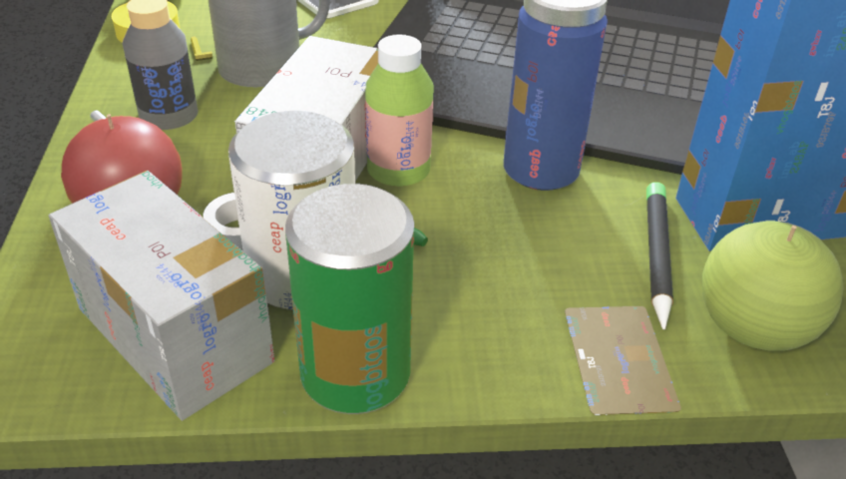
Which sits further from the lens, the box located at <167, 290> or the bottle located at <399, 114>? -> The bottle, by depth.
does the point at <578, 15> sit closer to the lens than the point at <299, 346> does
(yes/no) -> no
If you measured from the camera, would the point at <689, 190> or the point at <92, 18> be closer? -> Pretty sure it's the point at <689, 190>.
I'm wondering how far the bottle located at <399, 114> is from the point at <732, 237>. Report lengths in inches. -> 9.5 inches
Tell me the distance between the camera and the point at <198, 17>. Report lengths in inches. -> 33.9 inches, roughly.
